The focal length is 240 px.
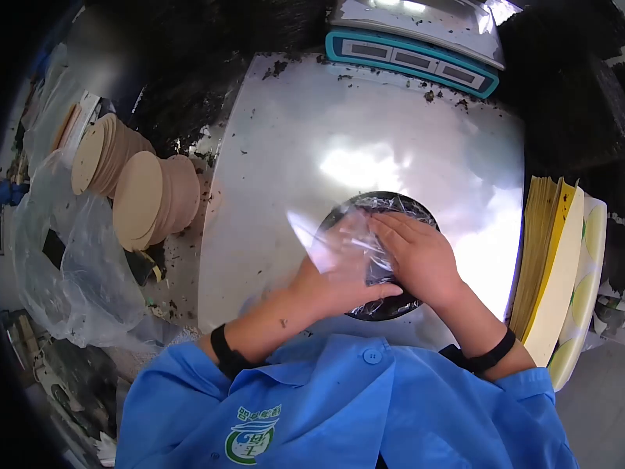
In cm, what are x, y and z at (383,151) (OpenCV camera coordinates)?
(11.2, -13.7, 36.5)

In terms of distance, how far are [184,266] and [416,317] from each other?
0.48 metres

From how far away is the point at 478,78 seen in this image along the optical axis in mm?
291

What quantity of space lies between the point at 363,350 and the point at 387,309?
8.0cm

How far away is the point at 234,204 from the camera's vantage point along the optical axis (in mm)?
397

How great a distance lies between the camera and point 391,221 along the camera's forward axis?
0.963ft

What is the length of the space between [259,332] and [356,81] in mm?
420

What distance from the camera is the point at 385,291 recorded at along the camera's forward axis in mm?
271

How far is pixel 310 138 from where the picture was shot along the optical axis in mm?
381

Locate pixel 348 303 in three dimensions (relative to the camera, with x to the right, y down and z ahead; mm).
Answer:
(40, 81, 270)

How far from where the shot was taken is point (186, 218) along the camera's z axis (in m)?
0.41

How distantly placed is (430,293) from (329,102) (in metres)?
0.34

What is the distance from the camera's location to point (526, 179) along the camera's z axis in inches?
12.46

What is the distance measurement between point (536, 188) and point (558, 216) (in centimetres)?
7.4

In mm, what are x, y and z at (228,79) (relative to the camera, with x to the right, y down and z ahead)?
(-191, -321, 409)

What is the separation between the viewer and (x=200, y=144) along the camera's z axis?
42.5cm

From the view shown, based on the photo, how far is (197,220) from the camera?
427 mm
